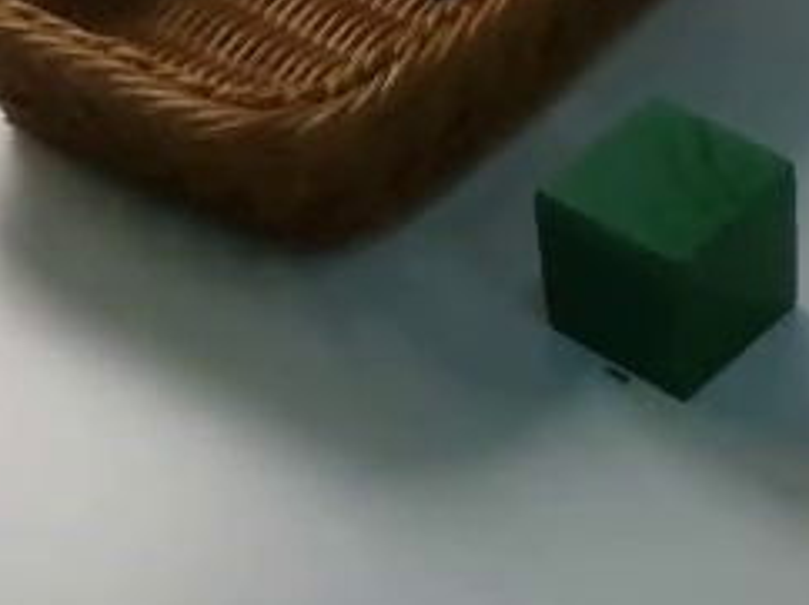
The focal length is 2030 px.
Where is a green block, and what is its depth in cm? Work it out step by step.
Pixel: (670, 262)
Opposite edges: (570, 332), (774, 154)
Size in the image = sqrt((774 - 570)^2 + (332 - 154)^2) = 271 px
Physical size ≈ 7.3 cm
Distance from the camera = focal length * physical size / size in the image = 2030 * 7.3 / 271 = 54.7 cm
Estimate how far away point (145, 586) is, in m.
0.511
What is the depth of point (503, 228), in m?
0.591
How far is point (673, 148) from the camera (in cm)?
53.1
